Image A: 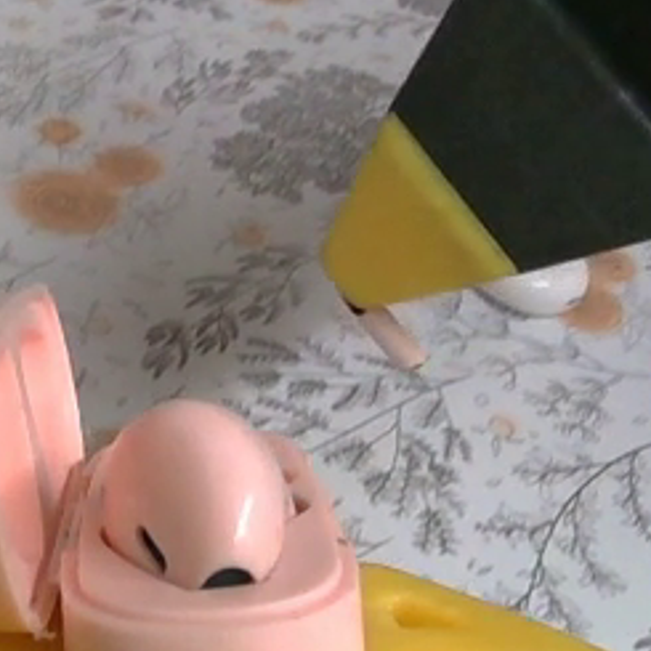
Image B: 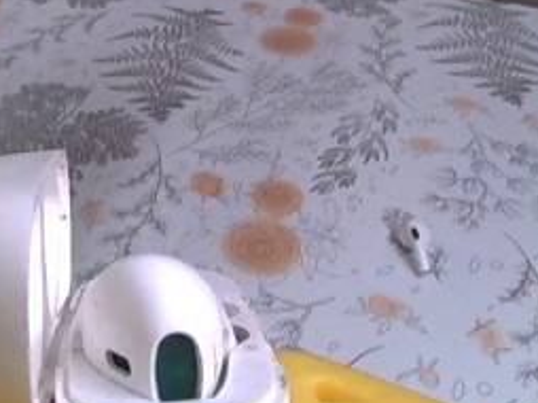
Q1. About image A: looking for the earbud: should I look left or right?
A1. Left.

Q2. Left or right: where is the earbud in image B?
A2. Left.

